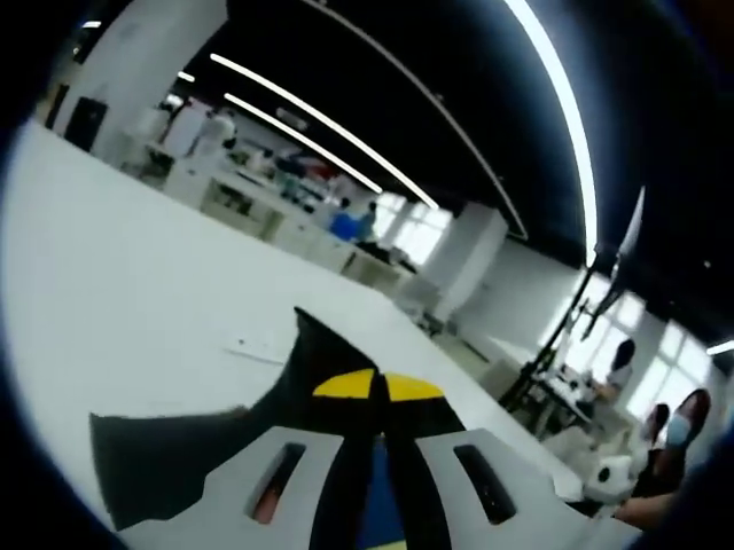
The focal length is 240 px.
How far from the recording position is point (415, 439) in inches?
2.29

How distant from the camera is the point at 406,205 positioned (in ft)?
19.41

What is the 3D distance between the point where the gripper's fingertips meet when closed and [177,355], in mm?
251

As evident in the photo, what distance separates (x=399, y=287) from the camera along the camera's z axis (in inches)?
103.88

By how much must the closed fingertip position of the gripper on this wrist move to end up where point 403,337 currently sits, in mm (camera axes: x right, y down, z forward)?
(88, 171, 642)

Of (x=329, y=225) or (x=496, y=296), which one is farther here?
(x=496, y=296)

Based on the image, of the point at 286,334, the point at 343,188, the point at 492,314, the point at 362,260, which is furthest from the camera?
the point at 343,188

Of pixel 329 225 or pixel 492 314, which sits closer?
pixel 329 225

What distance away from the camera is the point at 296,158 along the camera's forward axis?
5305mm

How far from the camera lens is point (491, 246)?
4220mm

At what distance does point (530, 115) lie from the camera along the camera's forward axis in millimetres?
1835

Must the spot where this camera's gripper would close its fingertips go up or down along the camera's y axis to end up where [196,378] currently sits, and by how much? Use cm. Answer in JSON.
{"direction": "down", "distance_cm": 7.3}

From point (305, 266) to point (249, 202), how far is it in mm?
4024

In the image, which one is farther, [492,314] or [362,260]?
[492,314]

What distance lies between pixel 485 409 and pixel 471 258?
3.81 m

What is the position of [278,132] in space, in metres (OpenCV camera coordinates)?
(-2.419, -3.355, 4.952)

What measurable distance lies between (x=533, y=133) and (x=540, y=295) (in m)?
2.93

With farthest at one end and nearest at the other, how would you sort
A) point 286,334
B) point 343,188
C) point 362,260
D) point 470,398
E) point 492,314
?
point 343,188 > point 492,314 > point 362,260 > point 470,398 > point 286,334

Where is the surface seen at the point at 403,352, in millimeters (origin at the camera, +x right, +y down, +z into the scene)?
(73, 230, 645)

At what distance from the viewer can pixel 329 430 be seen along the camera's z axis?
6.5 cm

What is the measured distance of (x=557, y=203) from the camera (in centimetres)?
279.5

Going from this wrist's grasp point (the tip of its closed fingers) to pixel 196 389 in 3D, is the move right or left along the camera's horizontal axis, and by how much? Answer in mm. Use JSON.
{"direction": "left", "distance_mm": 192}

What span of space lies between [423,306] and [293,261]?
7.064ft

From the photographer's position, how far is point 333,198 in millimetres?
5847

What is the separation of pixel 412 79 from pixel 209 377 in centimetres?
280.7

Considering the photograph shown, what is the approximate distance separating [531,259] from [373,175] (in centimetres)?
427.0

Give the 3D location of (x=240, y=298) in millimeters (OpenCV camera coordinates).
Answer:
(-261, 56, 413)
